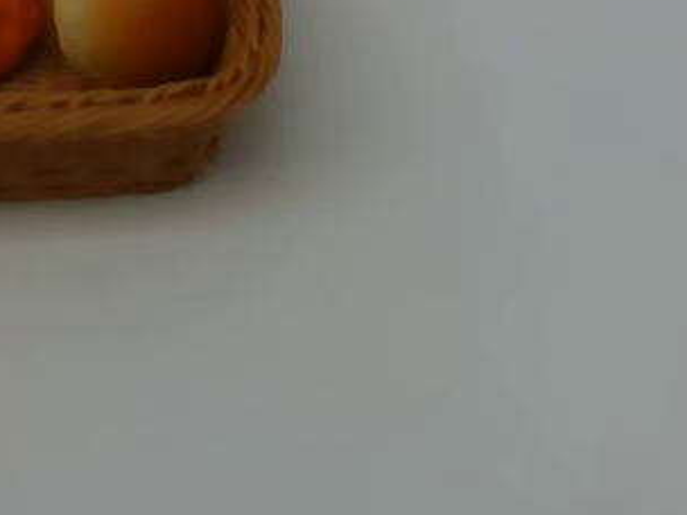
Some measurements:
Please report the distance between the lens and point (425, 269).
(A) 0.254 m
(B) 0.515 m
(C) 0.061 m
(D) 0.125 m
B
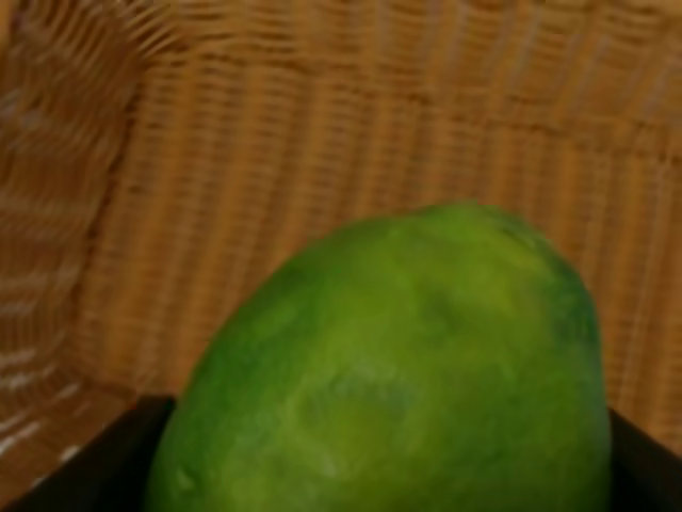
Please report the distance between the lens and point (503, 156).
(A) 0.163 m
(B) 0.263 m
B
